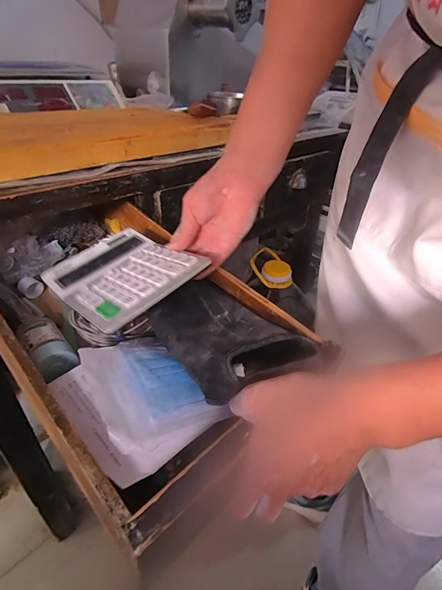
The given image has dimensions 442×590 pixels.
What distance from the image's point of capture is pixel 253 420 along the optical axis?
0.887 ft

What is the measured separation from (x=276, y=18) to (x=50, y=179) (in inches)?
13.47

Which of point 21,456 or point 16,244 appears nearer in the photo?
point 16,244

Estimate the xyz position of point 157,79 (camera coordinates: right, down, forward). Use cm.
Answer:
(-18.0, -60.6, 96.5)

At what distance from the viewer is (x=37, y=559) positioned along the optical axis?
0.81m

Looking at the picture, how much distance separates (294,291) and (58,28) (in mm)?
1068

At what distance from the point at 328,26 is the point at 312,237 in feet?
2.91

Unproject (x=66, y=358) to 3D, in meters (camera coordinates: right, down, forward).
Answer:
(-0.174, 0.071, 0.385)

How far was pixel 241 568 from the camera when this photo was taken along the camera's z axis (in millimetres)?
829

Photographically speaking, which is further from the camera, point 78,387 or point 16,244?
point 16,244

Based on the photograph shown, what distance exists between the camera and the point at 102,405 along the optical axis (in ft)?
1.03

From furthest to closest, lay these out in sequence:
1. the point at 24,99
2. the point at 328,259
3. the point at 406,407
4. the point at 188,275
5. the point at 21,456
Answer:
the point at 24,99, the point at 21,456, the point at 328,259, the point at 188,275, the point at 406,407

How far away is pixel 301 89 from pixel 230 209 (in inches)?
5.75

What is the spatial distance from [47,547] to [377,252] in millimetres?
988

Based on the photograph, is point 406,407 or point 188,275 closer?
point 406,407

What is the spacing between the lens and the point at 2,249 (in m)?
0.54

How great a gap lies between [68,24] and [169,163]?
0.85 m

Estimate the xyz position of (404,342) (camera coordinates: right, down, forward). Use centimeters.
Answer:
(22.8, 5.9, 42.7)

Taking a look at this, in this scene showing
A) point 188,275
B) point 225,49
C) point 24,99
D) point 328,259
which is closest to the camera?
point 188,275

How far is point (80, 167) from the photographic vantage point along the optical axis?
506 mm

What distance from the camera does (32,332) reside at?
399mm

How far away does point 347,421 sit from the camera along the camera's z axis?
241mm

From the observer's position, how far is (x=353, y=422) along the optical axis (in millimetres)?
240
